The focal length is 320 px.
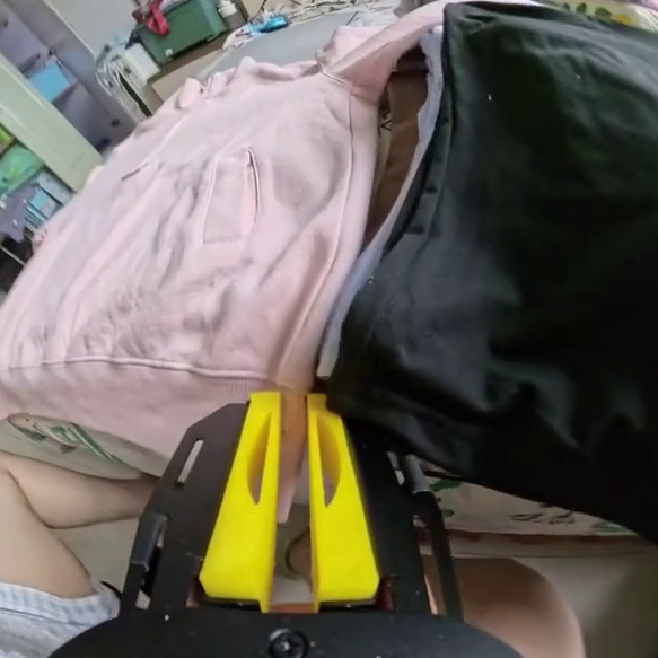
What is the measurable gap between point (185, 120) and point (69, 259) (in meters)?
0.371

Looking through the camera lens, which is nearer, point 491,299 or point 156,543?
point 156,543

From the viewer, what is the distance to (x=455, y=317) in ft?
0.416

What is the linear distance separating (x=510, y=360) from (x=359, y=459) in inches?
2.96

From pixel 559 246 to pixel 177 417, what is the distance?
0.275 metres

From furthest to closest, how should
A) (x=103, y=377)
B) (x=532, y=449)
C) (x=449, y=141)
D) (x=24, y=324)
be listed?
(x=24, y=324), (x=103, y=377), (x=449, y=141), (x=532, y=449)

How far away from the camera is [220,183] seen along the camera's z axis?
288 mm

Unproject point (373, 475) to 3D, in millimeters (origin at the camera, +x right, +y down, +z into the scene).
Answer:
(13, 39, 80)

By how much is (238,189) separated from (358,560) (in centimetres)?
30.7

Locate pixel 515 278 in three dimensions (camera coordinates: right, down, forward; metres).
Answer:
(0.080, -0.025, 0.127)

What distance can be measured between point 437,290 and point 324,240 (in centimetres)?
11.5

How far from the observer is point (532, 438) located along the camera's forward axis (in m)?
0.106

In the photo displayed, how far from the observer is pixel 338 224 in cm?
23.3

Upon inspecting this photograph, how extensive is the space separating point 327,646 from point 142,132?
916mm

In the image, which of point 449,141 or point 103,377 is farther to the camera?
point 103,377

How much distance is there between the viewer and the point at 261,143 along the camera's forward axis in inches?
12.25

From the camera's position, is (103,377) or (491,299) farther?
(103,377)

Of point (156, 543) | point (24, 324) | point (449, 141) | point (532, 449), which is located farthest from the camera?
point (24, 324)

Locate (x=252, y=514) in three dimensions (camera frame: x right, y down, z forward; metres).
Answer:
(-0.017, 0.042, 0.064)

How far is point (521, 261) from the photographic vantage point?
0.128 m

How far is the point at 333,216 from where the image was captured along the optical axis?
23.8 cm

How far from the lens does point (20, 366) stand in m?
0.296

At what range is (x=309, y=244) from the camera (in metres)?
0.230
